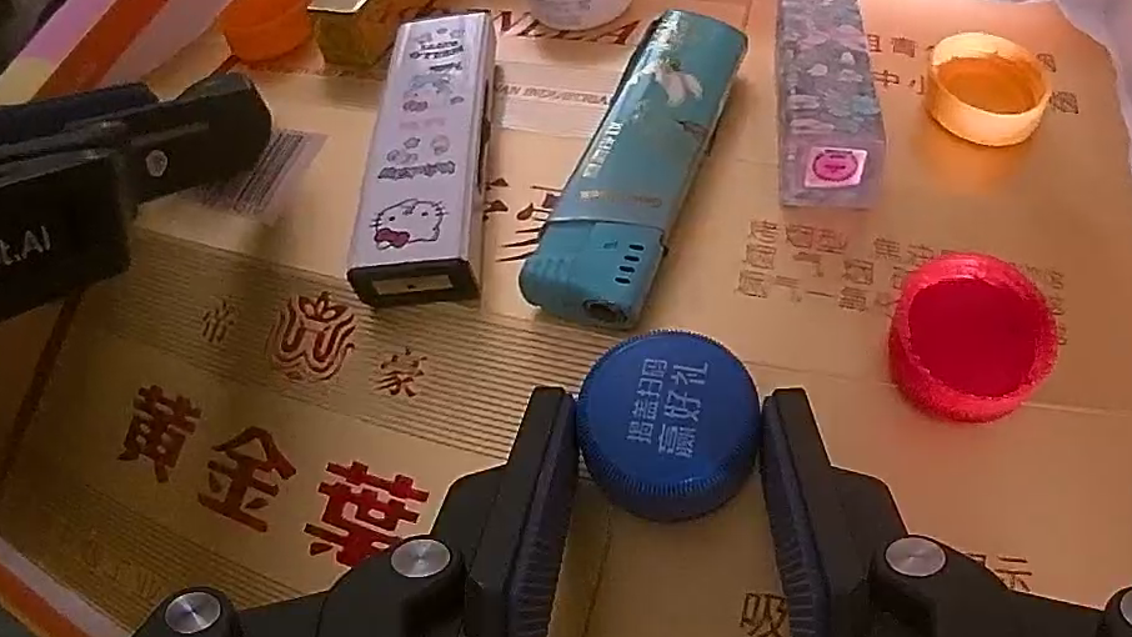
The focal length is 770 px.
**Question:** Seen from in front of a backlit sign showing this photo, does the red ribbed cap at x=970, y=327 appear to the left or right of the teal lighter?
**Answer:** right

**Question:** Which way, right or left in the camera's view, would the teal lighter move if kicked on the side turned toward the red ribbed cap at x=970, y=327?
**Answer:** left

**Question:** If this photo were rotated 180 degrees, which would then sit nearer the top edge, the blue cap at x=671, y=406 or the teal lighter?
**Answer:** the blue cap

